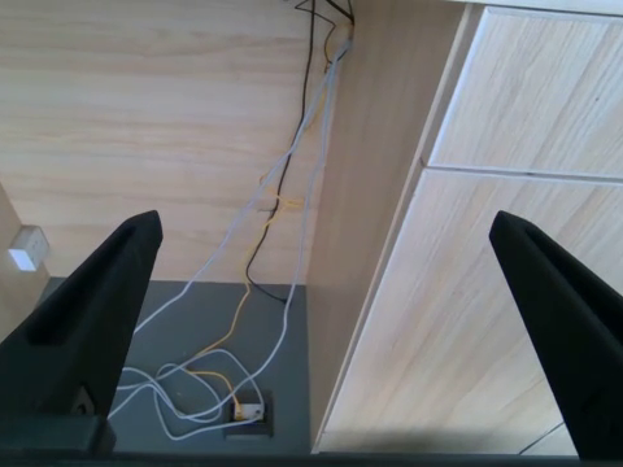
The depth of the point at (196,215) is 109 cm.
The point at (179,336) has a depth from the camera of 115 cm.
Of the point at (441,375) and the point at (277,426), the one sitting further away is the point at (277,426).
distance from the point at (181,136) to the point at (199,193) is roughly 16 cm
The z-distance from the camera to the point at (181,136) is 93 cm.
